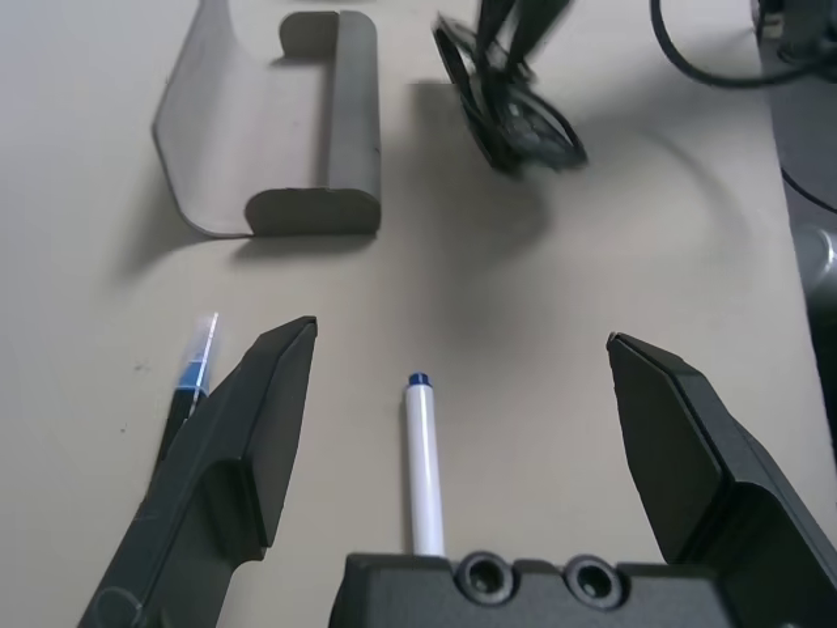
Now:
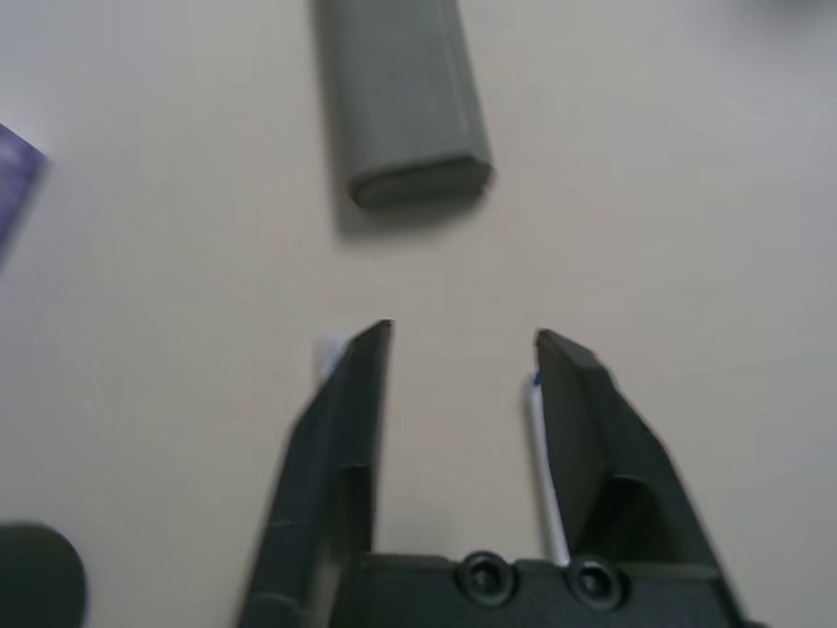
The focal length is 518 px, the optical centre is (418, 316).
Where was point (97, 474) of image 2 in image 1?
out of view
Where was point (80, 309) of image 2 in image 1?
out of view
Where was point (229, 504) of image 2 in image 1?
[30, 481]
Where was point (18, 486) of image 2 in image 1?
out of view
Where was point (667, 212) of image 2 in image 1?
[561, 241]
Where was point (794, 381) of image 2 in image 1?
hidden
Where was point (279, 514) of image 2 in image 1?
on the gripper
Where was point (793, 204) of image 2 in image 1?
[676, 245]
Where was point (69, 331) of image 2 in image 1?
out of view
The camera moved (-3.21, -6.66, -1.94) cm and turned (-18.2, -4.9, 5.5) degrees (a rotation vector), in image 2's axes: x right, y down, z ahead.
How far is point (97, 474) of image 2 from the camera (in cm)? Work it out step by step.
Same point in image 1: out of view, so can't triangulate
Depth by eye ≈ 21.4 cm
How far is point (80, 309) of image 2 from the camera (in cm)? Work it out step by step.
Same point in image 1: out of view, so can't triangulate
Depth by eye ≈ 23.6 cm
